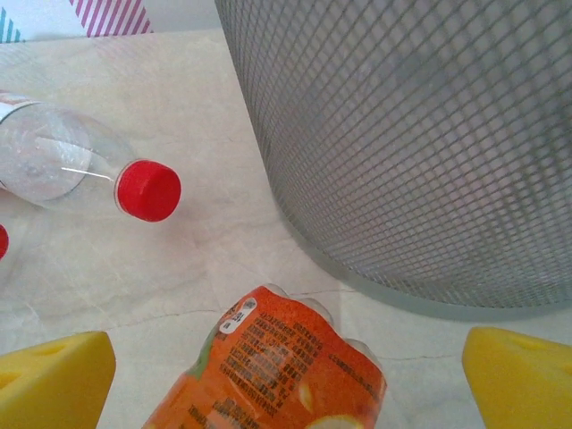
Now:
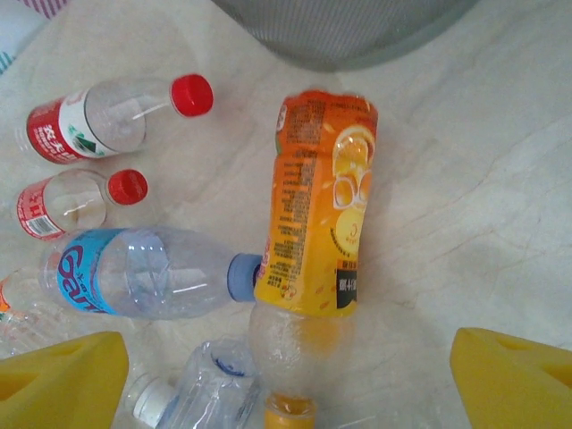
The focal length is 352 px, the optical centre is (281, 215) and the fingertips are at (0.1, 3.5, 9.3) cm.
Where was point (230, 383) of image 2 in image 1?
out of view
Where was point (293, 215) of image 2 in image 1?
out of view
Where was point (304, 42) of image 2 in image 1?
[326, 227]
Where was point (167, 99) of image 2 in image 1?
[115, 174]
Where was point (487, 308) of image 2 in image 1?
out of view
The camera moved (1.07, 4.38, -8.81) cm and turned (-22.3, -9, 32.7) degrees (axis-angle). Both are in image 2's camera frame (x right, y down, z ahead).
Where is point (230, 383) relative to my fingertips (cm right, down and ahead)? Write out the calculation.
Match in image 1: out of view, so can't triangulate
Depth by eye ≈ 22.8 cm
Right of the camera ≈ -3.4 cm
Down from the camera ≈ 11.0 cm
From the fingertips = (right, down, depth) - fingertips = (-3.4, 11.0, 22.8) - (0.1, 3.5, 9.3) = (-3.5, 7.5, 13.5) cm
Would the fingertips close on that exact spot? no
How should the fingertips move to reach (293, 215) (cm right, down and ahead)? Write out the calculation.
Match in image 1: out of view, so can't triangulate
Depth by eye ≈ 19.3 cm
Right of the camera = (x - centre x) × depth / focal length = (293 - 281) × 19.3 / 352 = 0.7 cm
Down from the camera = (y - centre y) × depth / focal length = (215 - 215) × 19.3 / 352 = 0.0 cm
From the fingertips = (right, down, depth) - fingertips = (0.7, 0.0, 19.3) - (0.1, 3.5, 9.3) = (0.6, -3.5, 10.0) cm
Would the fingertips close on that exact spot? no
